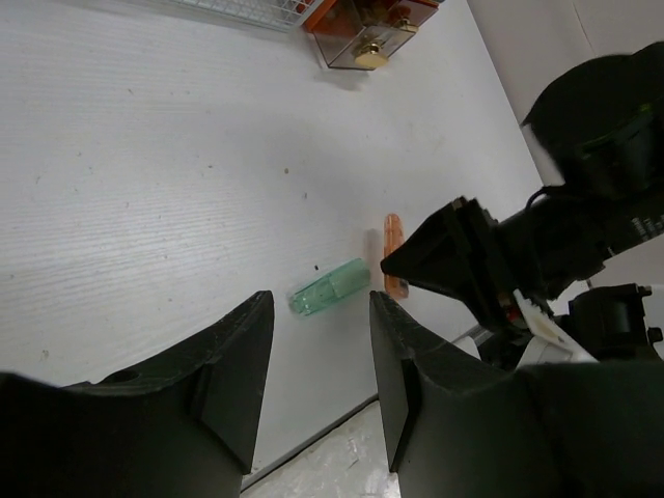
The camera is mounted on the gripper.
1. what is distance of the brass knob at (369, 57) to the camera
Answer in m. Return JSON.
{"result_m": 0.424}
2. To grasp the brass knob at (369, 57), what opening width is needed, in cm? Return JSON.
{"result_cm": 2.6}
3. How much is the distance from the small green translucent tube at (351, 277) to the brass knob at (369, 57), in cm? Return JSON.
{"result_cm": 24.0}
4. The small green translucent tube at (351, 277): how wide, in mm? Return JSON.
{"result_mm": 23}
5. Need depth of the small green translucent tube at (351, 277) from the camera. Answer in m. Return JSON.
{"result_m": 0.350}
